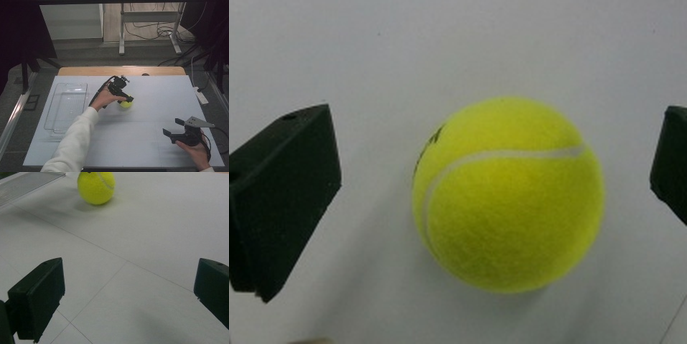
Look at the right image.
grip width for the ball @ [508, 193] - 6 cm.
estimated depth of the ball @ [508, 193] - 9 cm.
